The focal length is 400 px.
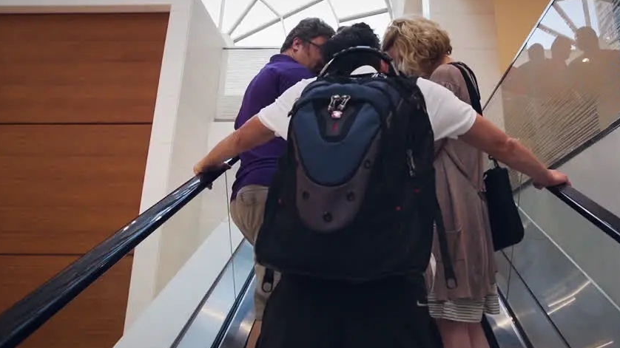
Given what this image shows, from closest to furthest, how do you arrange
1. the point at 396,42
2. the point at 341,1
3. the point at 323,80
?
the point at 323,80 → the point at 396,42 → the point at 341,1

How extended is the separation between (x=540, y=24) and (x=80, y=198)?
516cm

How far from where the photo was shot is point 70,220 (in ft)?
16.8

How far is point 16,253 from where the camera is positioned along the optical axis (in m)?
5.12

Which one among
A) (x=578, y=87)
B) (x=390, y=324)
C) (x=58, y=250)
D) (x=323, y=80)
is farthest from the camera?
(x=58, y=250)

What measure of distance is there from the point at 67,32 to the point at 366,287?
625 centimetres

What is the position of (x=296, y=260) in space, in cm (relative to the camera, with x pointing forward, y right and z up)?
(94, -2, -20)

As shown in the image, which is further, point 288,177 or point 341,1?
point 341,1

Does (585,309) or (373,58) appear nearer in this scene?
(373,58)

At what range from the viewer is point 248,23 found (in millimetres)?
13800

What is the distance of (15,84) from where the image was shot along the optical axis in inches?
224

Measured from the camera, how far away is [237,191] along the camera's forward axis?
5.84 ft

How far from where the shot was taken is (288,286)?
3.40 feet

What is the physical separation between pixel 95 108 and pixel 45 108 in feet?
1.98

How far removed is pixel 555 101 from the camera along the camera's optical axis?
8.32 ft

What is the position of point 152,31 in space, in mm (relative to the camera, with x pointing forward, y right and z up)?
(5695, -2039, 1914)

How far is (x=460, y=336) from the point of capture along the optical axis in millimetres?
1419

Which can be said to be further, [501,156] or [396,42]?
[396,42]

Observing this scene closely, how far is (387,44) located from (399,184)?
1.05m

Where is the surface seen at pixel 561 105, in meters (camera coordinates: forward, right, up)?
(2.46, 1.71, 0.47)

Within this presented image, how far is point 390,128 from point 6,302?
17.4 ft

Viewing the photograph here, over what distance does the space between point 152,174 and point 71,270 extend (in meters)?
3.90

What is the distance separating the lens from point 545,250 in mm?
2138
